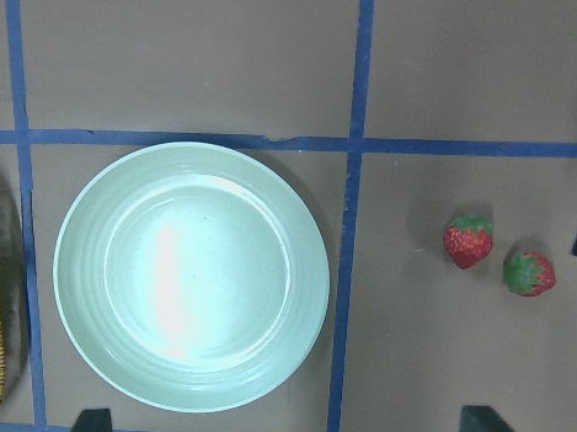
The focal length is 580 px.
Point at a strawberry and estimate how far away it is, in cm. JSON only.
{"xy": [470, 233], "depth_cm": 38.7}
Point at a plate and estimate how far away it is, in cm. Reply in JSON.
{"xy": [191, 266], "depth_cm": 42.4}
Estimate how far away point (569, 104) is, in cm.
38.7
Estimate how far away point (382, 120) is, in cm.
39.7
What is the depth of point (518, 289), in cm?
39.7
